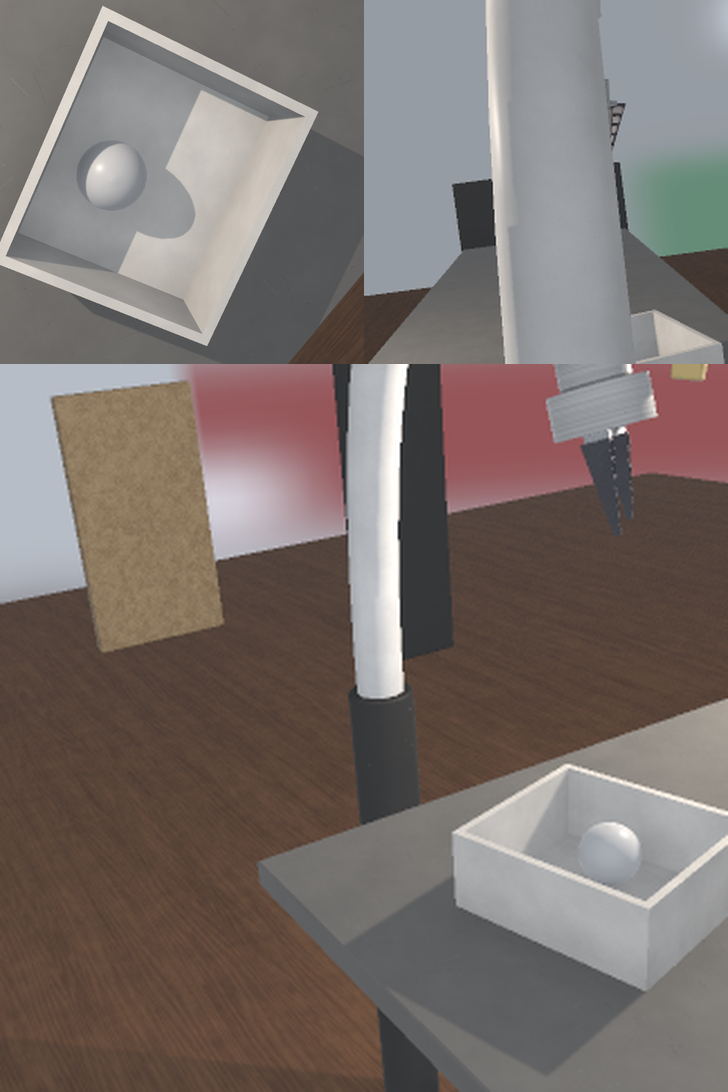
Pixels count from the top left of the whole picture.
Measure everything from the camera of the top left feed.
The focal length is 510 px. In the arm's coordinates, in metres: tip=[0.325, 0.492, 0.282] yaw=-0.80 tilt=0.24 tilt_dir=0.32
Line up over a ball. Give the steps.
Ball: at (111, 175)
Spot straight below the gripper: (99, 172)
Offset right in the image: about 0.009 m
Offset up in the image: about -0.003 m
Image right, in the arm's axes = (cos(yaw), sin(yaw)) = (cos(-0.80), sin(-0.80)) = (0.697, -0.717)
Image up, in the arm's axes = (-sin(yaw), cos(yaw)) = (0.717, 0.697)
Move = offset right * image right + offset up * image up = 0.009 * (0.697, -0.717) + (-0.003) * (0.717, 0.697) = (0.004, -0.009) m
Target = tip + move = (0.325, 0.492) + (0.004, -0.009) = (0.329, 0.483) m
Length of the move = sqrt(0.004^2 + (-0.009)^2) = 0.010 m
Already lined up (within 0.02 m)? 0.010 < 0.02, so yes
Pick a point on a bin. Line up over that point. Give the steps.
Bin: at (190, 196)
Spot straight below the gripper: (99, 172)
Offset right in the image: about 0.080 m
Offset up in the image: about -0.033 m
Image right, in the arm's axes = (cos(yaw), sin(yaw)) = (cos(-0.80), sin(-0.80)) = (0.697, -0.717)
Image up, in the arm's axes = (-sin(yaw), cos(yaw)) = (0.717, 0.697)
Move = offset right * image right + offset up * image up = 0.080 * (0.697, -0.717) + (-0.033) * (0.717, 0.697) = (0.032, -0.080) m
Target = tip + move = (0.325, 0.492) + (0.032, -0.080) = (0.357, 0.412) m
Length of the move = sqrt(0.032^2 + (-0.080)^2) = 0.086 m
Already lined up (within 0.02 m)? 0.086 >= 0.02, so no
